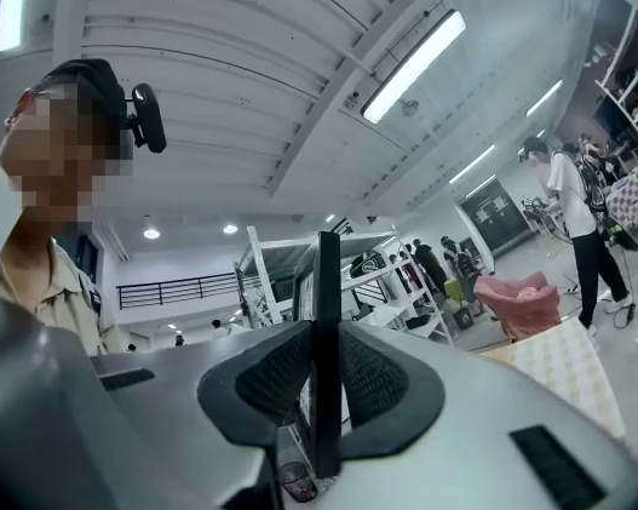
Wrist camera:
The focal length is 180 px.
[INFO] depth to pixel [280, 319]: 3.5 feet
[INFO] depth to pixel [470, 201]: 17.4 feet
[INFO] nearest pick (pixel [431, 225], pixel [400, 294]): pixel [400, 294]
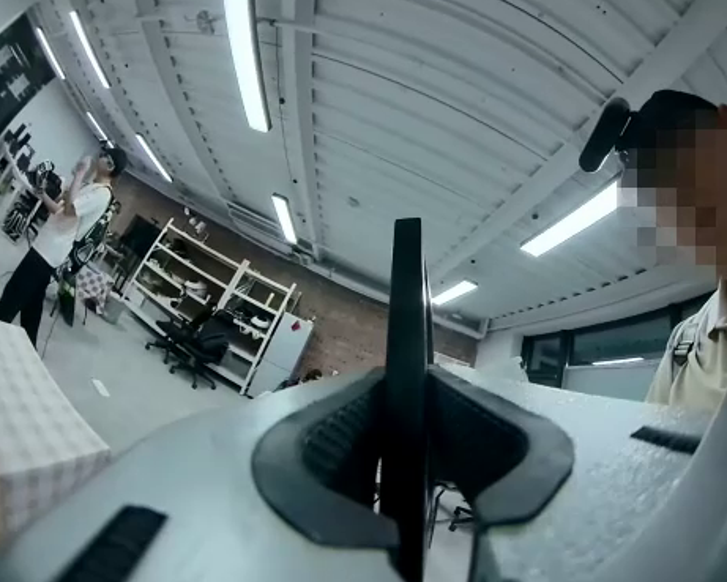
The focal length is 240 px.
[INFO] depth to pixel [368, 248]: 12.7 feet
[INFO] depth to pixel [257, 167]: 9.8 feet
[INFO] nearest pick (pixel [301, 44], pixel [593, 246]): pixel [301, 44]
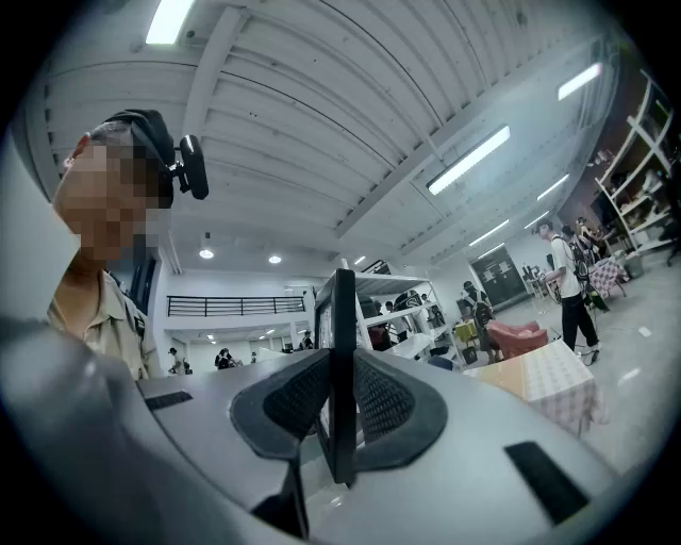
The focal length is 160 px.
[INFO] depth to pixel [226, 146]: 3.3 feet
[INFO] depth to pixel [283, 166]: 4.5 feet
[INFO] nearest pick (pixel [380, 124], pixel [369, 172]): pixel [380, 124]
